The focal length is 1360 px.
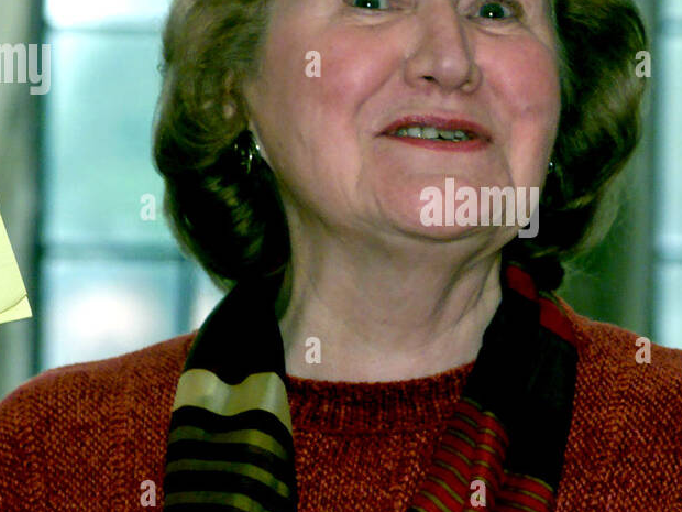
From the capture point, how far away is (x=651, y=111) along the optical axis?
253 centimetres

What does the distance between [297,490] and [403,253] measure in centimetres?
21

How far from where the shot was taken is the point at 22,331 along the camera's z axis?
8.48ft

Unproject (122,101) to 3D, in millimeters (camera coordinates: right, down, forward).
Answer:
(-413, -293, 2648)

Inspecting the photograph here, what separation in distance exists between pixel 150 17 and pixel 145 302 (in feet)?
1.78

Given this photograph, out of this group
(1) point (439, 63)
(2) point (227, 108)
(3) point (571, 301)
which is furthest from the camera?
(3) point (571, 301)

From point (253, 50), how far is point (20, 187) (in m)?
1.46

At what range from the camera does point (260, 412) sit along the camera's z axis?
3.62 ft

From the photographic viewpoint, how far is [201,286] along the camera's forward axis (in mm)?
2640

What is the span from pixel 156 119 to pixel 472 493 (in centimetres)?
47

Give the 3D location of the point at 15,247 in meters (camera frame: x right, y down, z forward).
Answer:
(-0.59, -0.02, 2.54)

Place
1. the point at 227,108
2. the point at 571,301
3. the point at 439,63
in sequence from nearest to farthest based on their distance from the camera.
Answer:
the point at 439,63
the point at 227,108
the point at 571,301

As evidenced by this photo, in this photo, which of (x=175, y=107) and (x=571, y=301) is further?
(x=571, y=301)

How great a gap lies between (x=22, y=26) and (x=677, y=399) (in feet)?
5.75

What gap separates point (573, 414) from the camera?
43.7 inches

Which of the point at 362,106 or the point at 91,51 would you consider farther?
the point at 91,51

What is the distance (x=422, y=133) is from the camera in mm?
1071

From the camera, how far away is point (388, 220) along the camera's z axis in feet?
3.49

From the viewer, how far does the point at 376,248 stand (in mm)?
1106

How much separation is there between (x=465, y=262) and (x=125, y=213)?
1624 millimetres

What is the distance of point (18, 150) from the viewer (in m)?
2.54

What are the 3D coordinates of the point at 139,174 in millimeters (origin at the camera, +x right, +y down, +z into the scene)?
(-385, -156, 2669)
